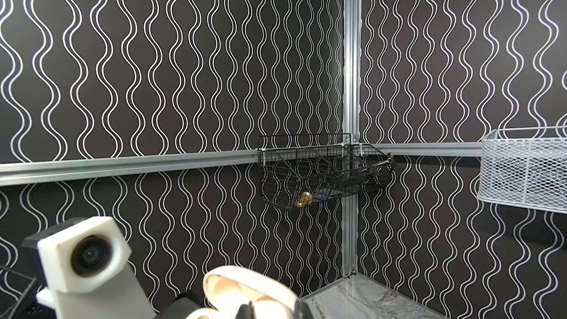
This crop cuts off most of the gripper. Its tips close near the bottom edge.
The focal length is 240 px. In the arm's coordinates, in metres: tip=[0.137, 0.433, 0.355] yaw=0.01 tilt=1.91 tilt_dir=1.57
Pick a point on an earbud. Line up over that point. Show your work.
Earbud: at (273, 317)
Where the gripper would land: (269, 318)
Gap right in the image ≈ 0.002 m
Gap up in the image ≈ -0.004 m
Image right, in the arm's axes = (cos(yaw), sin(yaw)) = (cos(0.01), sin(0.01)) = (1.000, 0.010)
Image up, in the arm's axes = (-sin(yaw), cos(yaw)) = (-0.010, 1.000)
Move = gap right * image right + gap up * image up = 0.002 * (1.000, 0.010) + (-0.004) * (-0.010, 1.000) = (0.002, -0.004) m
Goal = tip + move = (0.137, 0.433) + (0.002, -0.004) = (0.139, 0.429) m
Distance to move = sqrt(0.002^2 + (-0.004)^2) = 0.004 m
Lined up before the move (within 0.02 m)? 0.004 < 0.02, so yes
